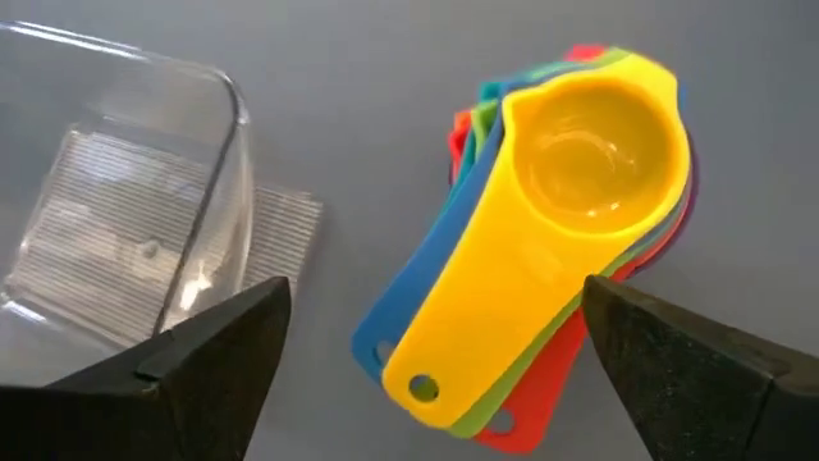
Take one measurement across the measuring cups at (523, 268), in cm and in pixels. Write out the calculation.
Real size ≈ 13.9 cm
Endpoints: (448, 430), (625, 50)
Apparent size = √((625 − 448)² + (430 − 50)²) = 419 px
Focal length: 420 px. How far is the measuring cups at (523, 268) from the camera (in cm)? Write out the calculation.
Distance from the camera = focal length × real size ÷ apparent size = 420 × 13.9 ÷ 419 = 13.9 cm
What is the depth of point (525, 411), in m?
0.141
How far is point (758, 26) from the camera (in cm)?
20.1
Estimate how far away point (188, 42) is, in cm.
28.7
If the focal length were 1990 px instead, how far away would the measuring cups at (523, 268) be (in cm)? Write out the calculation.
Distance from the camera = focal length × real size ÷ apparent size = 1990 × 13.9 ÷ 419 = 66.0 cm
